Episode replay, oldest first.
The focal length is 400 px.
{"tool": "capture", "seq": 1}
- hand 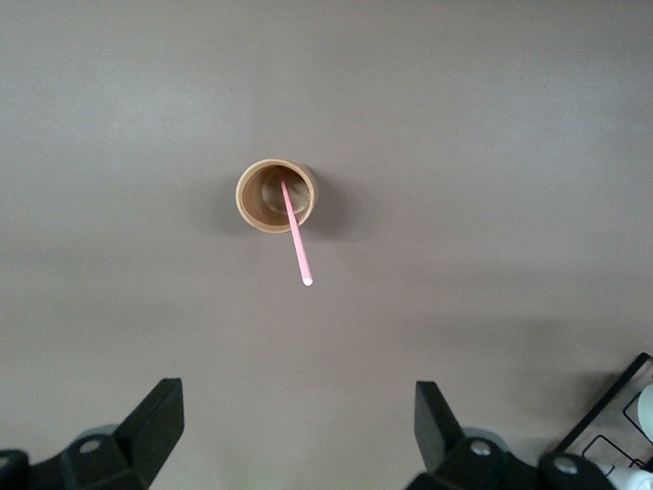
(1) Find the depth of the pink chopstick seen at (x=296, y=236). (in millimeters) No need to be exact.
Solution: 394 mm or so.
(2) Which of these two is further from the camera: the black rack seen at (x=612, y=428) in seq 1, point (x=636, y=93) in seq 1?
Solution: Farther: the black rack seen at (x=612, y=428) in seq 1
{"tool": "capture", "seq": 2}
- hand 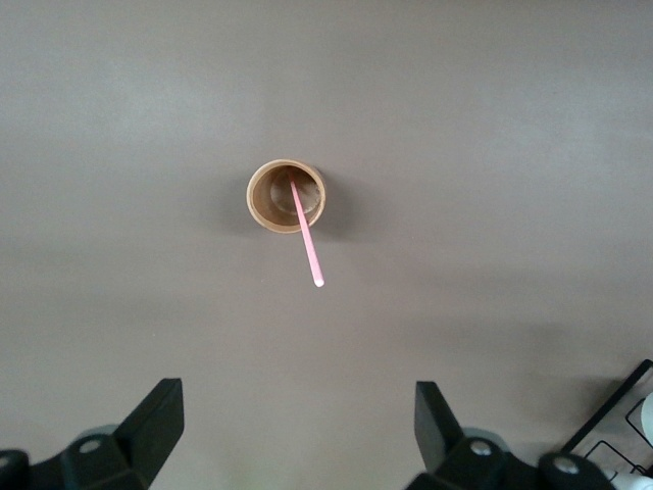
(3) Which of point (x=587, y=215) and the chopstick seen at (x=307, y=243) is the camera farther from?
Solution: I think point (x=587, y=215).
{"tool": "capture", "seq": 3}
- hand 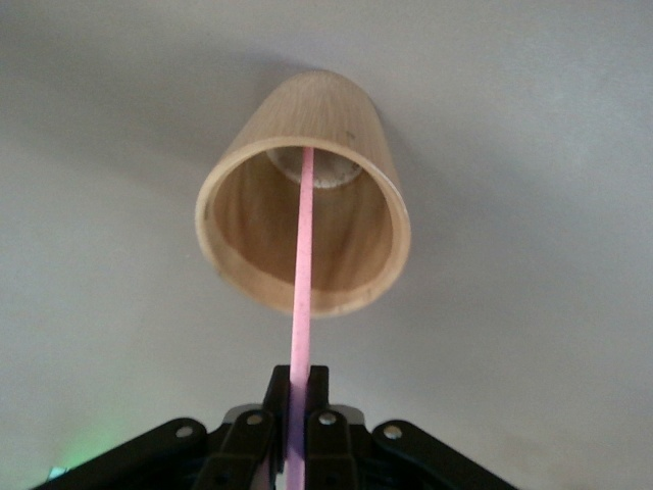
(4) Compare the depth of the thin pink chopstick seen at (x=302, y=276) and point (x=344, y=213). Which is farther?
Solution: I think point (x=344, y=213).
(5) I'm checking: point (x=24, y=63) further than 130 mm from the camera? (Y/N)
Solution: Y
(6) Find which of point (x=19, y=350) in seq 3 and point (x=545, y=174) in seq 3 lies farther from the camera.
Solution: Point (x=19, y=350) in seq 3, it's more distant.
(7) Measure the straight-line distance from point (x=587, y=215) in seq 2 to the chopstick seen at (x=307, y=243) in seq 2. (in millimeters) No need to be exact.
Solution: Straight line: 403 mm.
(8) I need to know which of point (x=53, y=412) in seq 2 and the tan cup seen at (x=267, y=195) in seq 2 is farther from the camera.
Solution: That's point (x=53, y=412) in seq 2.
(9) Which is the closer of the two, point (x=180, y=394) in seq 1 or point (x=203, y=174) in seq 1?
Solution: Pretty sure it's point (x=180, y=394) in seq 1.
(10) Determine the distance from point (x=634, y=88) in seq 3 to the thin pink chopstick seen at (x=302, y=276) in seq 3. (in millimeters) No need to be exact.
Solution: The distance is about 234 mm.
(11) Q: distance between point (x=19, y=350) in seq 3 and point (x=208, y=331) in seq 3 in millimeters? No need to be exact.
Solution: It's about 193 mm.
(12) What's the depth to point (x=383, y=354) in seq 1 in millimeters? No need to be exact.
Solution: It's 581 mm away.
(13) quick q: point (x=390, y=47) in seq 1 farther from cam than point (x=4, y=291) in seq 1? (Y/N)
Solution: N
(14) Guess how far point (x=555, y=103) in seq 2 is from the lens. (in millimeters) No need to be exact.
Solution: Depth: 510 mm.
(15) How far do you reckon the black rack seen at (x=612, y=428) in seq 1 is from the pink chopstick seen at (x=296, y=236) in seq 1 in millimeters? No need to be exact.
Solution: My estimate is 568 mm.
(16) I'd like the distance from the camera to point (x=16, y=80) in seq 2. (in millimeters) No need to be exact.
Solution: 524 mm.
